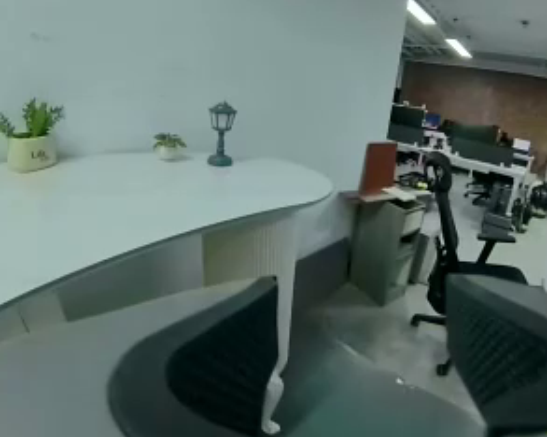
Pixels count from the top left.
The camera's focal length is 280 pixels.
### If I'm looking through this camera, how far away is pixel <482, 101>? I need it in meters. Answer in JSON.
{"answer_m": 4.21}

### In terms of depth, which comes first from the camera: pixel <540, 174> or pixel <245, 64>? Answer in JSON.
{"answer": "pixel <245, 64>"}

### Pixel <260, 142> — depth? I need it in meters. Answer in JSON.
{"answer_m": 1.25}

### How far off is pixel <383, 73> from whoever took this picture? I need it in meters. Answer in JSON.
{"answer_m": 1.61}

